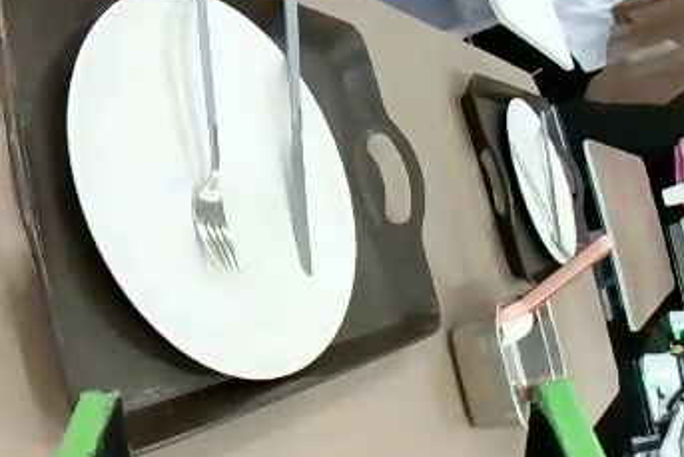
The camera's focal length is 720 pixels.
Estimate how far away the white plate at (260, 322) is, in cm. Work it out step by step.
Real size ≈ 25.1 cm
Edge pixels: (119, 0), (302, 366)
Size in the image = √((302 − 119)² + (366 − 0)²) = 409 px
Depth = focal length × real size ÷ size in the image = 720 × 25.1 ÷ 409 = 44.2 cm
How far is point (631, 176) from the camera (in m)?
2.516
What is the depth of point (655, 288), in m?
2.406
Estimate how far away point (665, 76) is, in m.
1.865
